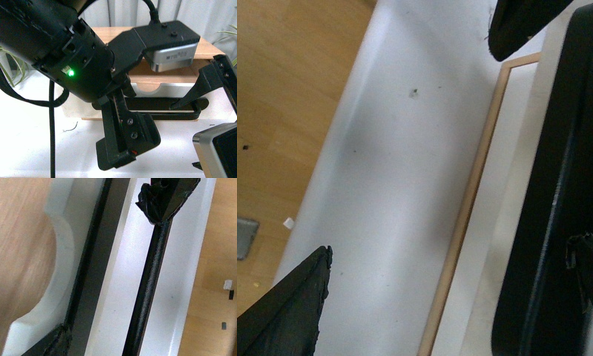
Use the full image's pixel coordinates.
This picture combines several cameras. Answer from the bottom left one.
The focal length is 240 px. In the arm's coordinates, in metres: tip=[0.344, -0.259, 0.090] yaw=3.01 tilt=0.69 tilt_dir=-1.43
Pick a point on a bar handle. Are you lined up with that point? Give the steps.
Bar handle: pixel (139, 310)
Going straight down, the gripper lands at: (179, 317)
Offset right in the picture ≈ -0.012 m
Offset up in the picture ≈ 0.006 m
Picture right, in the arm's axes = (cos(yaw), sin(yaw)) = (cos(3.01), sin(3.01)) = (-0.991, 0.131)
Picture up, in the arm's axes = (-sin(yaw), cos(yaw)) = (-0.131, -0.991)
Move = offset right * picture right + offset up * picture up = -0.012 * (-0.991, 0.131) + 0.006 * (-0.131, -0.991) = (0.011, -0.008) m
New position = tip + move = (0.344, -0.259) + (0.011, -0.008) = (0.355, -0.267) m
Length of the move = sqrt(0.011^2 + (-0.008)^2) = 0.014 m
Lined up (within 0.02 m)? 0.014 < 0.02, so yes
